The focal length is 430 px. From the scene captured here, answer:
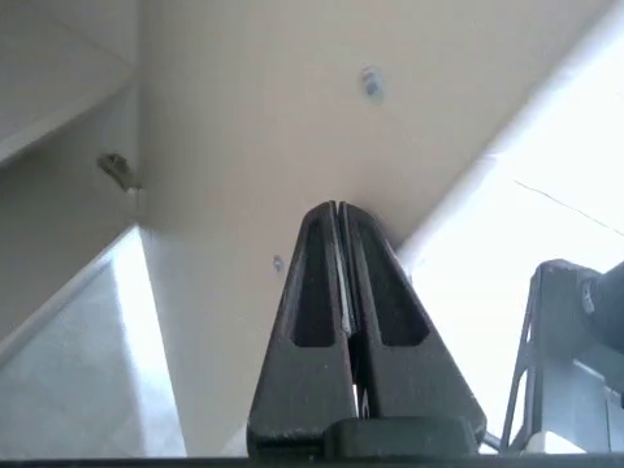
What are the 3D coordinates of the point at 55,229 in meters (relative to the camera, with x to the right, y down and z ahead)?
(-0.364, -0.006, 0.592)

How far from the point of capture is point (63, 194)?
2.033 feet

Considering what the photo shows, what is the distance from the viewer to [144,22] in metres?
0.434

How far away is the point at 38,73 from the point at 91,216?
0.249m

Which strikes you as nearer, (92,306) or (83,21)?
(83,21)

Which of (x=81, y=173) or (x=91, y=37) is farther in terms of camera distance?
(x=81, y=173)

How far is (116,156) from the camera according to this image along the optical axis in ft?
1.843

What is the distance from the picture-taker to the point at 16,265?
55.5cm

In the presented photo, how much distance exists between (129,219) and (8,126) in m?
0.274

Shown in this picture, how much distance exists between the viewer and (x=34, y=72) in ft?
1.377

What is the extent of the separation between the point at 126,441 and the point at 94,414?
0.063 m

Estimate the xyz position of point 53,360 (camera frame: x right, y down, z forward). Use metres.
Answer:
(-0.394, 0.194, 0.635)

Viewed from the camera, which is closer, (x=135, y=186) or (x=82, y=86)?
(x=82, y=86)

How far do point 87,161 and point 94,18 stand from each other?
21.6 cm

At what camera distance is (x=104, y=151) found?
22.34 inches

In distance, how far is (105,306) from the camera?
699 mm

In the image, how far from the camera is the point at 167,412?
66.3 centimetres
